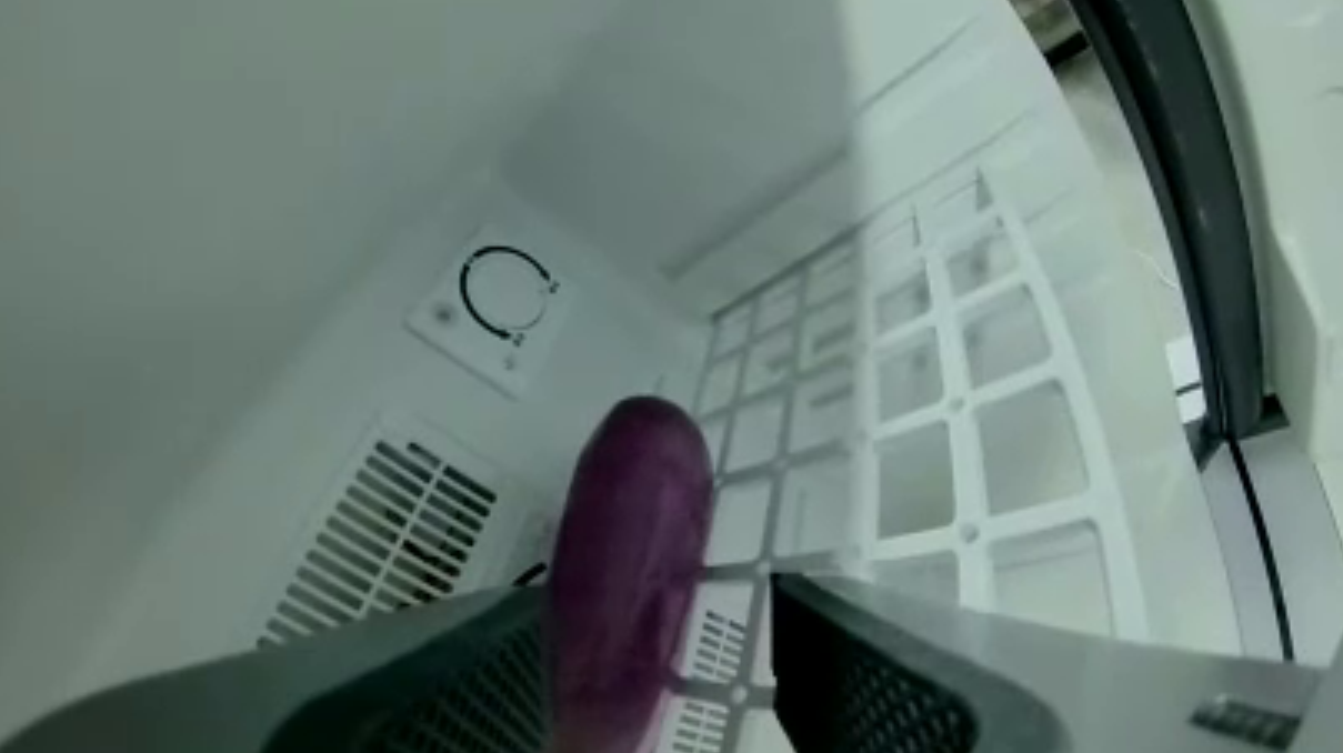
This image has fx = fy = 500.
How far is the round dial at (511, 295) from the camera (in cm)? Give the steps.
Real size ≈ 3.8 cm
Endpoints: (464, 260), (542, 318)
Size in pixels = √((542 − 464)² + (318 − 260)²) = 97 px
Distance from the camera = focal length × real size / size in pixels = 500 × 3.8 / 97 = 19.6 cm
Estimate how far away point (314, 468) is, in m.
0.126
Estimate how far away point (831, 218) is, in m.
0.199
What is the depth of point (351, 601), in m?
0.120
